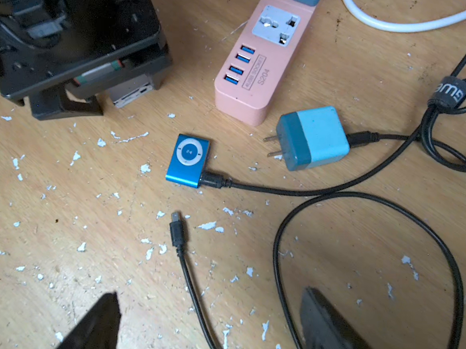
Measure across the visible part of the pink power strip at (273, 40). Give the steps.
Physical size ≈ 4.7 cm
Opposite edges: (245, 27), (294, 50)
Size in pixels = √((294 − 245)² + (50 − 27)²) = 54 px
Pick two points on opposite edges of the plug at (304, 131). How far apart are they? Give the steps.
Physical size ≈ 4.2 cm
Opposite edges: (299, 111), (313, 166)
Size in pixels = √((313 − 299)² + (166 − 111)²) = 57 px
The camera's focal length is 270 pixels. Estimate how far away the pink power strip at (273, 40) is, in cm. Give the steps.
Depth = focal length × physical size / size in pixels = 270 × 4.7 / 54 = 23.5 cm
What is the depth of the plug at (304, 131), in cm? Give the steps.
Depth = focal length × physical size / size in pixels = 270 × 4.2 / 57 = 19.9 cm
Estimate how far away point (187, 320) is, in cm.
20.0
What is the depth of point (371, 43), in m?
0.26
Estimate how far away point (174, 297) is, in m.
0.21
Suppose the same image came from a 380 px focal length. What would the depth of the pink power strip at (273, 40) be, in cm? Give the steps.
Depth = focal length × physical size / size in pixels = 380 × 4.7 / 54 = 33.1 cm
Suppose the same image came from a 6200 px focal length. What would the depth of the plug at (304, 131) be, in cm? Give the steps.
Depth = focal length × physical size / size in pixels = 6200 × 4.2 / 57 = 456.8 cm
